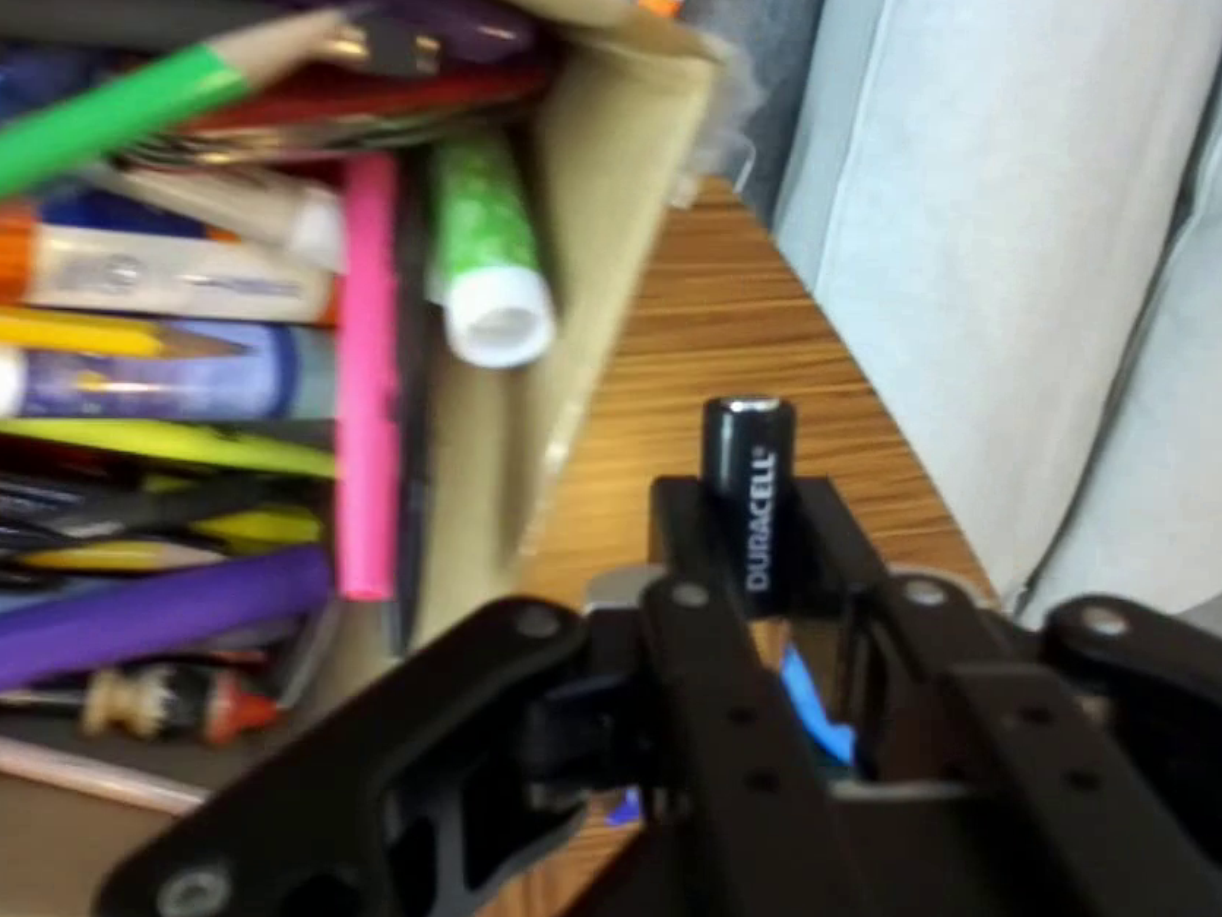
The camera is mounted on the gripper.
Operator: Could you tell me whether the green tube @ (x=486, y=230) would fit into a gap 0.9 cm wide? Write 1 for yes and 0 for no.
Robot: 0
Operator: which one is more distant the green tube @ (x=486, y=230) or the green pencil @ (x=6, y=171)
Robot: green tube
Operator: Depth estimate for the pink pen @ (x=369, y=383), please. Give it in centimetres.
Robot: 20.9
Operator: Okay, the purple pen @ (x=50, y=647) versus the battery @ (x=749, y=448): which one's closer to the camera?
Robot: battery
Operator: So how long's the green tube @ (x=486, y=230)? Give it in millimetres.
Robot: 52
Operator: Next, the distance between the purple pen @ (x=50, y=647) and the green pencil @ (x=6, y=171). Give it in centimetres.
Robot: 10.3
